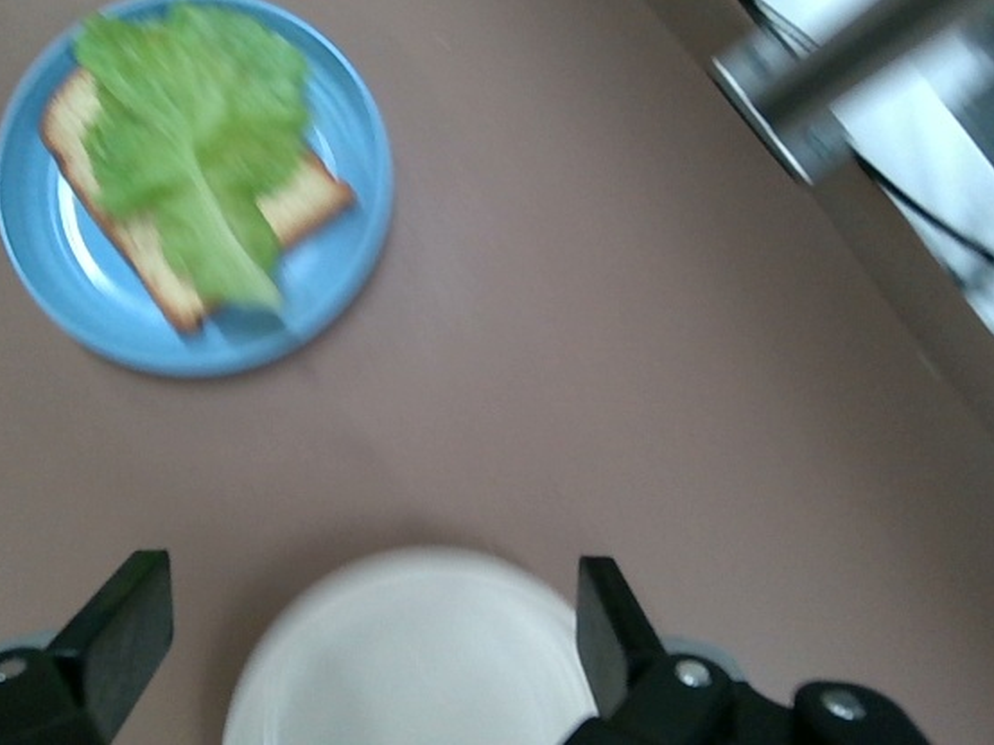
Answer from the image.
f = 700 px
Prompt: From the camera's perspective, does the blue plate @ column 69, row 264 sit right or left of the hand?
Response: Left

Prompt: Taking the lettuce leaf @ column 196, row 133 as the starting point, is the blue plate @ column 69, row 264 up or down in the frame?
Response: Down

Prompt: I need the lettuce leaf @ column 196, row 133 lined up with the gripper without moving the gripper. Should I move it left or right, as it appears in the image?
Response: Right

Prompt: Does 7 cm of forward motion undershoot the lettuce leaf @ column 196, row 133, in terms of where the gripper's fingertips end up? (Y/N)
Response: Y

